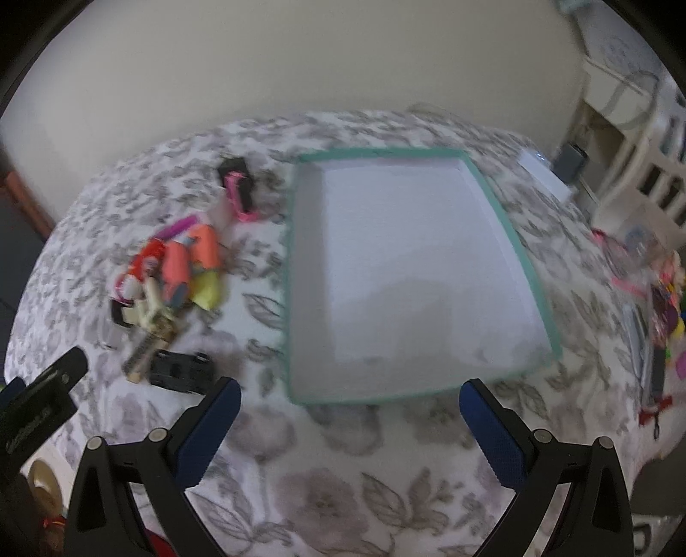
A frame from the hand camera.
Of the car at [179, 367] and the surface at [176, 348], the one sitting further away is the surface at [176, 348].
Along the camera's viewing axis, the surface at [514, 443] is 60 mm out.
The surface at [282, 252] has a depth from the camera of 268 mm.
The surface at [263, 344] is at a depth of 223 mm.
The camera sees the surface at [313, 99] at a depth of 432 mm.
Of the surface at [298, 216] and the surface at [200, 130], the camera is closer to the surface at [298, 216].
